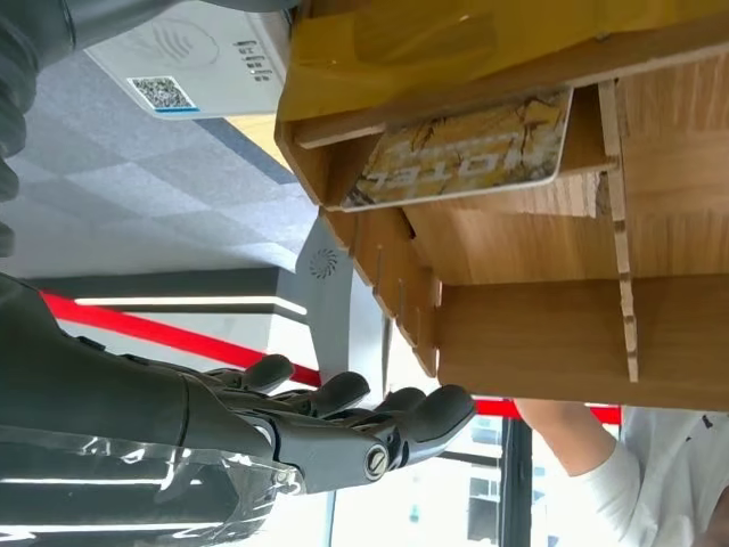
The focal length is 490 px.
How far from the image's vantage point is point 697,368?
21.3 cm

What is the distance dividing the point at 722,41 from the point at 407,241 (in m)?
0.163

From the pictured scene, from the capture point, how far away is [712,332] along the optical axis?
21.5 centimetres

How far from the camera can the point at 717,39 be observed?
110mm

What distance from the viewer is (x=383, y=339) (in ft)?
4.959

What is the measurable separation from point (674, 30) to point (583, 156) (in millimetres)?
37

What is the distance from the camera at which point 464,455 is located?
11.649 ft

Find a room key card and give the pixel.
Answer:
[460, 148]

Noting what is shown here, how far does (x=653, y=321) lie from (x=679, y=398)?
1.36 inches

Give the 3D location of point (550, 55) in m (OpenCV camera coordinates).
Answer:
(0.047, -0.056, 0.127)

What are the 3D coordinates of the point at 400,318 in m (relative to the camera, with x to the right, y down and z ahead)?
(0.018, 0.023, 0.246)

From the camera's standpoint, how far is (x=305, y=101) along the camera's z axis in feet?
0.537

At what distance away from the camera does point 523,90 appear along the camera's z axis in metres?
0.129

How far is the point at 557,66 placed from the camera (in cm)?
12.6
